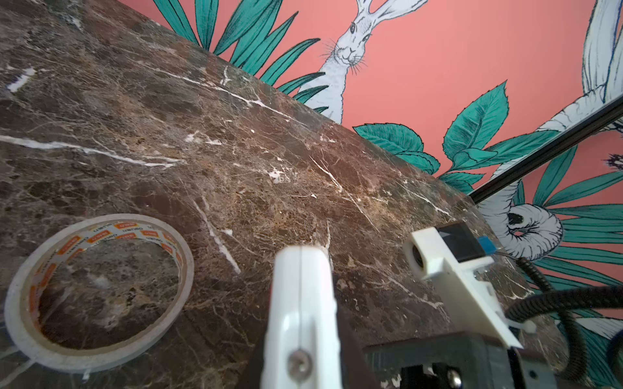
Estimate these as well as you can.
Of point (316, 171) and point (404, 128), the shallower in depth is point (316, 171).
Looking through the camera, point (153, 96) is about 11 inches away.
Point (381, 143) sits 25 inches from the camera.
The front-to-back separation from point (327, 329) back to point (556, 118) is 21 inches.
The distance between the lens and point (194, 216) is 9 inches.
